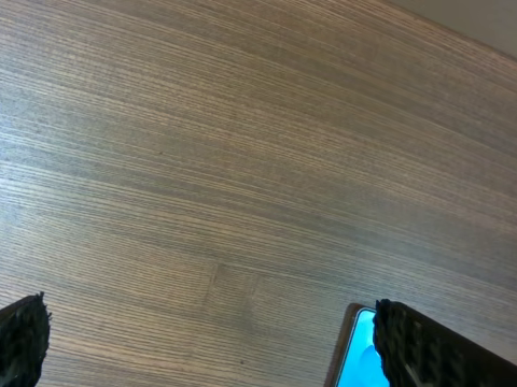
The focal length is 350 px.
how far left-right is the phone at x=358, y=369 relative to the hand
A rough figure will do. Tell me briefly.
Probably 5 inches to the right.
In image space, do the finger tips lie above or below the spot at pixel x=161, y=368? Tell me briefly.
The finger tips appear above the spot at pixel x=161, y=368 in the image.
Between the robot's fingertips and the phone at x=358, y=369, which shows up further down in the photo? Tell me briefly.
In the photo, the phone at x=358, y=369 appears further down.
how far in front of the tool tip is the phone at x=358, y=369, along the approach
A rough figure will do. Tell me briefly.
Approx. 6 inches.
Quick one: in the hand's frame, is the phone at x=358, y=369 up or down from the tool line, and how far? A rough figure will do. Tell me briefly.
8 inches down in the tool frame.
